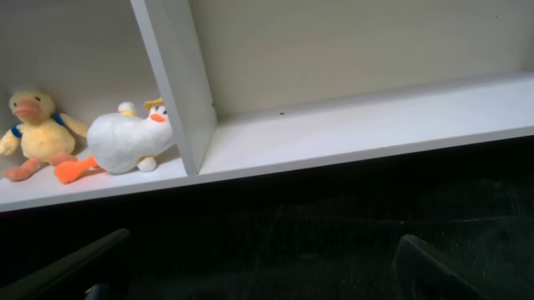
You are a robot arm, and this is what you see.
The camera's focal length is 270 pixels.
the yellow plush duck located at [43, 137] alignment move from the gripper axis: Left by 12.7 in / down by 3.6 in
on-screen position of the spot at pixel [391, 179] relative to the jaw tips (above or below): Above
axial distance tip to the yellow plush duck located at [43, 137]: 10.8 in
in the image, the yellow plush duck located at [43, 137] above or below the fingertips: Above
